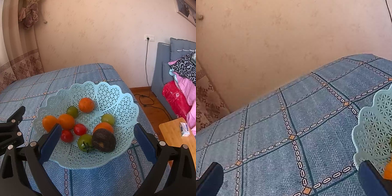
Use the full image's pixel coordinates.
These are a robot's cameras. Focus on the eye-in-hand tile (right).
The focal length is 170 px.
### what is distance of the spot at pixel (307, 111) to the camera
Approx. 37.6 cm

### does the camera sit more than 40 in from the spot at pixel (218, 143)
No

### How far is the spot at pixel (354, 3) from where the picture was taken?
Approx. 106.4 cm

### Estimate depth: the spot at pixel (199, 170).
Approx. 33.8 cm

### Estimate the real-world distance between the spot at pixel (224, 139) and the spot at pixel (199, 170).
Approx. 11.4 cm

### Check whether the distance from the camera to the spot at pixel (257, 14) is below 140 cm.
Yes

